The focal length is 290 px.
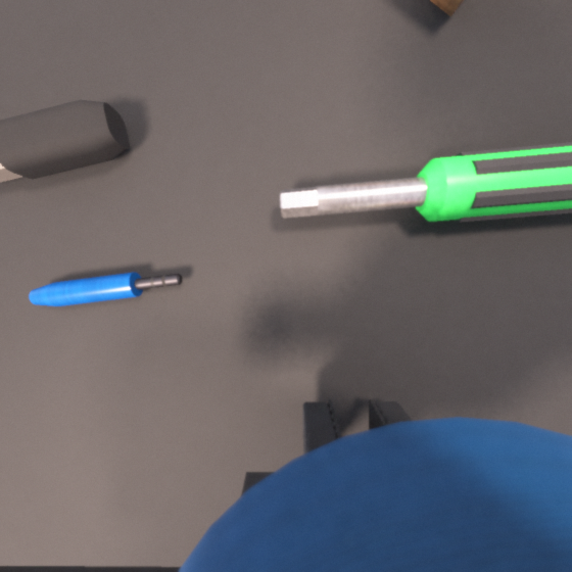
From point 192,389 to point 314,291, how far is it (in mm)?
50

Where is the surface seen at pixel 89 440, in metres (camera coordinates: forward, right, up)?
(0.095, -0.065, -0.051)

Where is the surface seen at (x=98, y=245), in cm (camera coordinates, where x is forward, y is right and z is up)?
(9.2, -6.0, 1.3)

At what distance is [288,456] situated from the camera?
9.2cm

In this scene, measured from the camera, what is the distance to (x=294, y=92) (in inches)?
3.44

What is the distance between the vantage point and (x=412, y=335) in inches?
3.50

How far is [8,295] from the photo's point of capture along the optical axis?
0.309ft

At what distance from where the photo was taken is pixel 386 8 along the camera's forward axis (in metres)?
0.09

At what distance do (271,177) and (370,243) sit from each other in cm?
3.7

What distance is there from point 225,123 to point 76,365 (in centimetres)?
9.2

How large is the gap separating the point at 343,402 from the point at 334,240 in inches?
2.02

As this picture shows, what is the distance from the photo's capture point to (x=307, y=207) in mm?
77

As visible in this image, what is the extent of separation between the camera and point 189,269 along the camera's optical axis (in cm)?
9.1

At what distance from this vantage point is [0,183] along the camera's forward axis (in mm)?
93
